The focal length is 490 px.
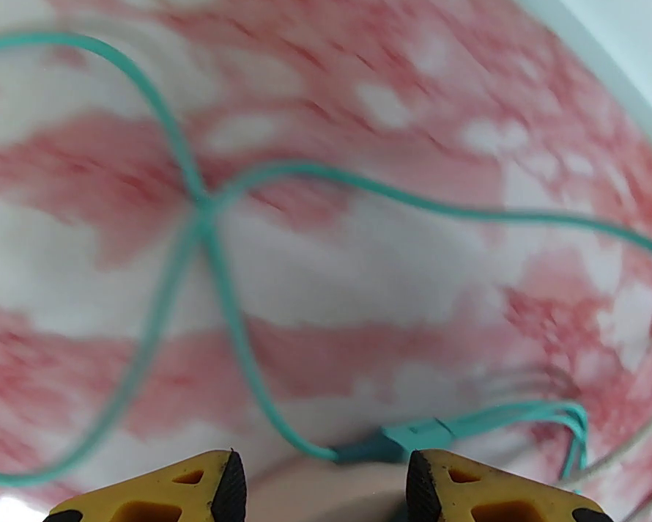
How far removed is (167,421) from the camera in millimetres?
132

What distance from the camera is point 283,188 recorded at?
0.14 meters

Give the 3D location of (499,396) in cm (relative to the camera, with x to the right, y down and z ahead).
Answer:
(6.5, 5.1, 17.3)

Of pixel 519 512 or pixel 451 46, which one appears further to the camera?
pixel 451 46

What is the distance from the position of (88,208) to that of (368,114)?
3.34 inches

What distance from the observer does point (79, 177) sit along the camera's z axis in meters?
0.12

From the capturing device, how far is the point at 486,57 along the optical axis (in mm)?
157

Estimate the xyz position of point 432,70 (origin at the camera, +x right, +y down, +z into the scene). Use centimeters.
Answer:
(3.5, -6.1, 15.0)

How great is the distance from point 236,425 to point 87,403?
0.04 meters

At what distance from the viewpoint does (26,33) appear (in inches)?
4.17

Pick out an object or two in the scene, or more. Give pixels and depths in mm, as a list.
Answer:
- pink socket (322, 511): 119 mm

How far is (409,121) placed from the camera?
0.15m

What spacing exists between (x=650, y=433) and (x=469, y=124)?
0.703 feet

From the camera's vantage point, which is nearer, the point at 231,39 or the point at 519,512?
the point at 519,512

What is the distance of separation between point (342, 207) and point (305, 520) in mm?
89

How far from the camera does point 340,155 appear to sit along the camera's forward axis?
0.465ft

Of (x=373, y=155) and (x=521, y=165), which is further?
(x=521, y=165)

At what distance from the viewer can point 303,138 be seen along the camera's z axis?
0.14 m
